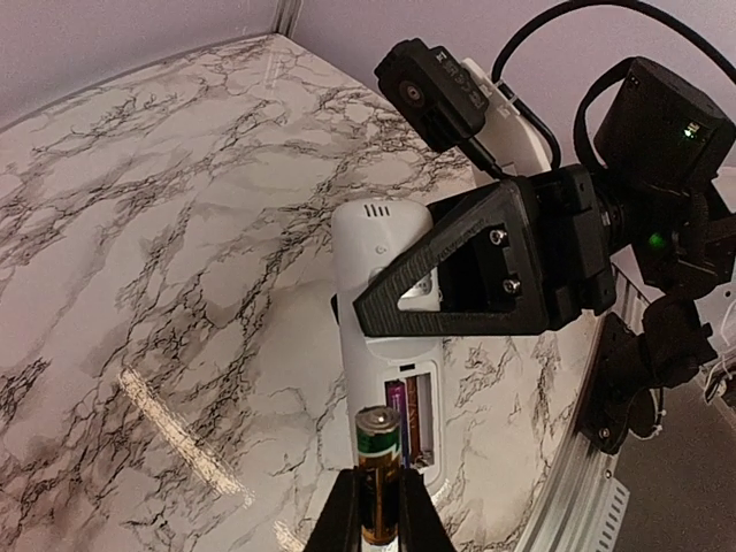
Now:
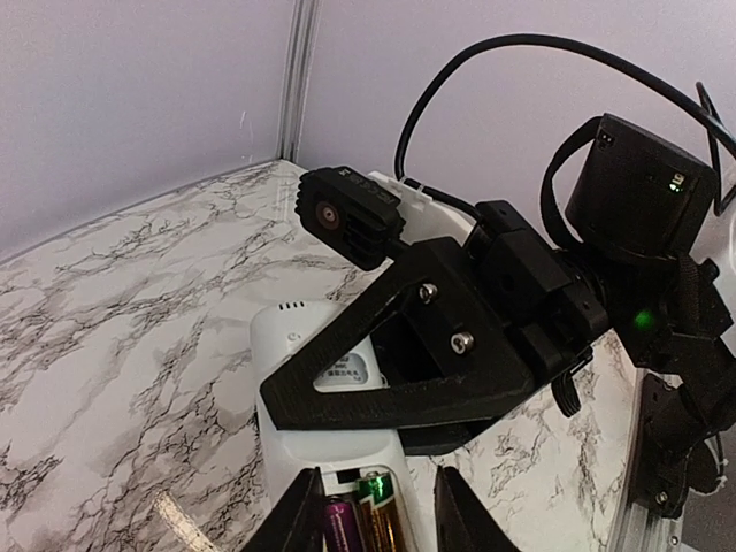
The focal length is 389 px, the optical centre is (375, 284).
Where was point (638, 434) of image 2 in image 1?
[593, 368]
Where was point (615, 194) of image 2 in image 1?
moved
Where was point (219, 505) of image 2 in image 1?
[208, 402]
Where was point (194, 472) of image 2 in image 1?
[184, 368]
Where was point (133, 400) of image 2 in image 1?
[120, 294]
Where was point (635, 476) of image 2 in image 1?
[584, 408]
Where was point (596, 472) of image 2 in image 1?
[551, 396]
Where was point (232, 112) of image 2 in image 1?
out of view
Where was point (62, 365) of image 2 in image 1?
[44, 258]
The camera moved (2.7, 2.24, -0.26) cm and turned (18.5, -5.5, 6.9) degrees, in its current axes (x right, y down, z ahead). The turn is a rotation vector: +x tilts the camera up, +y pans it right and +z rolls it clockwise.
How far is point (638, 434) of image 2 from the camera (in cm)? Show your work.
In image 1: (593, 368)
Lens distortion: too large to triangulate
Depth by eye ≈ 33.4 cm
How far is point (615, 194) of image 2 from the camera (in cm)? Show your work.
In image 1: it moved, so can't triangulate
Depth by eye ≈ 14.6 cm
